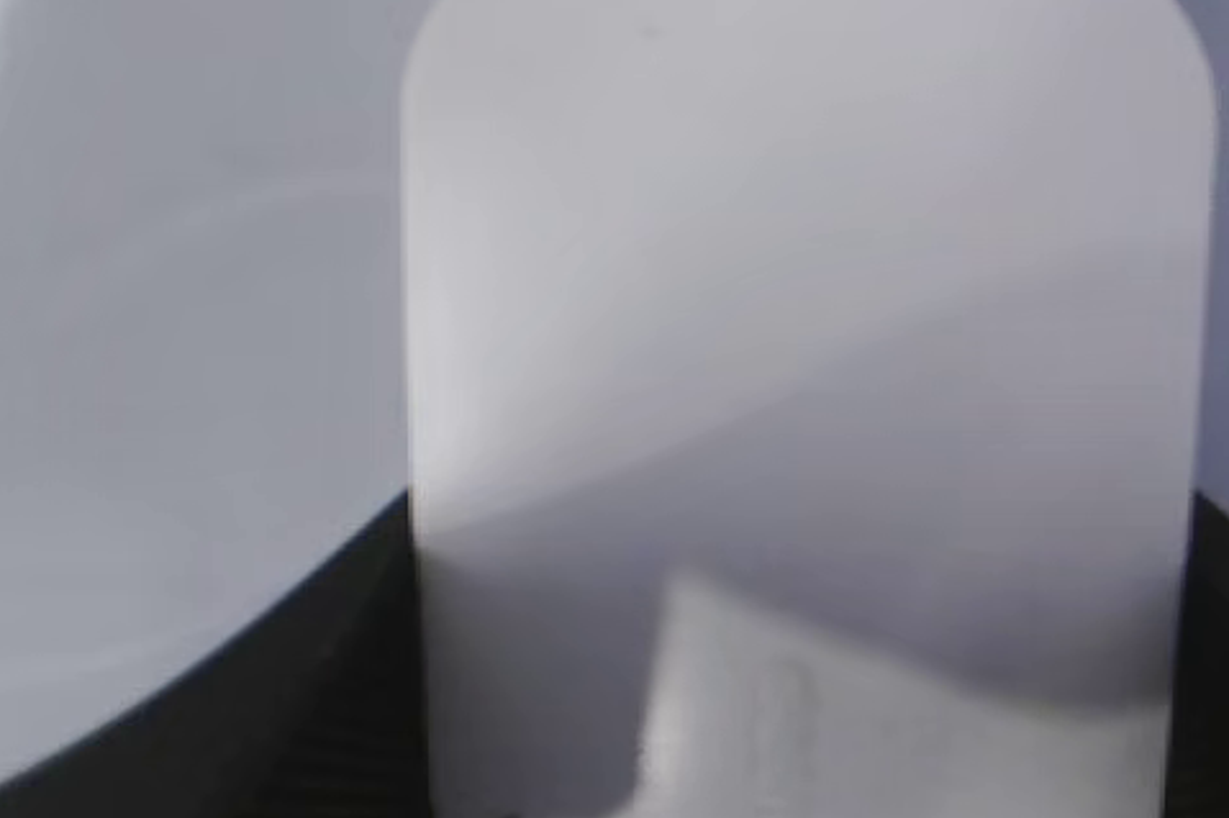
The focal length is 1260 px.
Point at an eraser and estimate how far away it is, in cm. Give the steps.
Position in the image: (799, 288)
Endpoints: (409, 433), (1194, 433)
Apparent span = 1194 - 409 = 785 px
Physical span ~ 6.1 cm
Depth = focal length * physical span / apparent span = 1260 * 6.1 / 785 = 9.8 cm
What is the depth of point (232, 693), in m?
0.080
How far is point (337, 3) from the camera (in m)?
0.132
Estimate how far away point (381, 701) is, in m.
0.093
